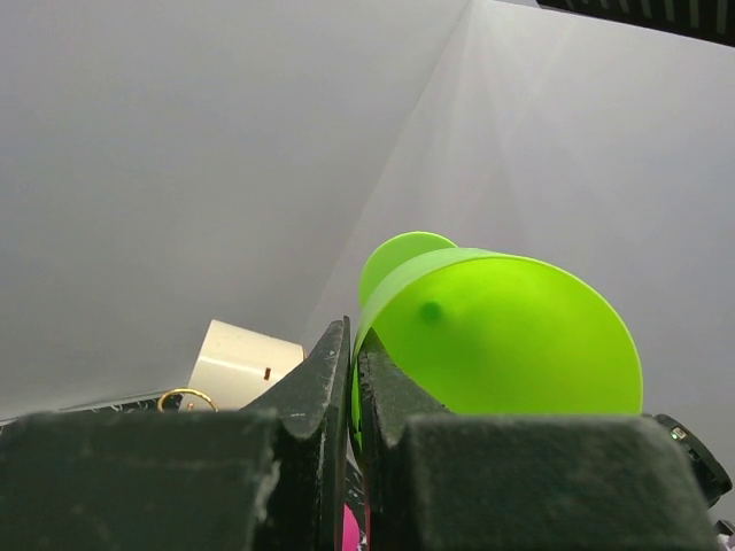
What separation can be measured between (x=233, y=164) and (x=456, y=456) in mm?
800

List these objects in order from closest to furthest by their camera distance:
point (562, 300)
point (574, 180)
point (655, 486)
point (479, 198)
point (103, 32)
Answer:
point (655, 486) → point (562, 300) → point (103, 32) → point (574, 180) → point (479, 198)

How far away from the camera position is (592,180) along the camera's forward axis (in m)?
0.714

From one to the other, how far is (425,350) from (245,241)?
29.60 inches

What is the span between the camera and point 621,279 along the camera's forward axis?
683 mm

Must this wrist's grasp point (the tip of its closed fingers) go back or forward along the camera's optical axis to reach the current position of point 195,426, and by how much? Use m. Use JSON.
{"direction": "back", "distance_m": 0.116}

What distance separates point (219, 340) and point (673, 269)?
2.241ft

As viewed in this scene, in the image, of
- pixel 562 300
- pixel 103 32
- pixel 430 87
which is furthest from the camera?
pixel 430 87

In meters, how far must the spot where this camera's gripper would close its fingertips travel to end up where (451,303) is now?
0.046

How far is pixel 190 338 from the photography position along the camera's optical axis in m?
0.911

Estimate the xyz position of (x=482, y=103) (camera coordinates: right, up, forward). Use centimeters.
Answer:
(23.3, 33.0, 84.6)

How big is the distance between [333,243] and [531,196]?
452 mm

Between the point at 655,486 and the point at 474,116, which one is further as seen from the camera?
the point at 474,116

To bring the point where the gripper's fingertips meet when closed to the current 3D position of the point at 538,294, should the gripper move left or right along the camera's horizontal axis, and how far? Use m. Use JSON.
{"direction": "right", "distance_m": 0.063}

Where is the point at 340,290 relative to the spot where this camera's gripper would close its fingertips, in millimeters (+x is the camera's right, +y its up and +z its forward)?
(-43, -10, 923)

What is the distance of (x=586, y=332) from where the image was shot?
0.471ft

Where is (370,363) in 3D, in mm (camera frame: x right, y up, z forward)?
(3, -20, 108)

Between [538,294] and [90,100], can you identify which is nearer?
[538,294]

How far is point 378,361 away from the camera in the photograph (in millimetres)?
110

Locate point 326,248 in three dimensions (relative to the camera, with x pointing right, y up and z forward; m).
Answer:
(-0.075, 0.069, 1.040)

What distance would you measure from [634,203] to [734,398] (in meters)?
0.298

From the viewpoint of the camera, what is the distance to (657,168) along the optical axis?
65.6 centimetres

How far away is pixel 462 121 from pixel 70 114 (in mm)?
654

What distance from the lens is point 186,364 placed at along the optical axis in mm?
941

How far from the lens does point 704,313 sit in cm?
61.8

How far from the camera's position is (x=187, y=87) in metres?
0.656

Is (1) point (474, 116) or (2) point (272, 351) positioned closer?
(2) point (272, 351)
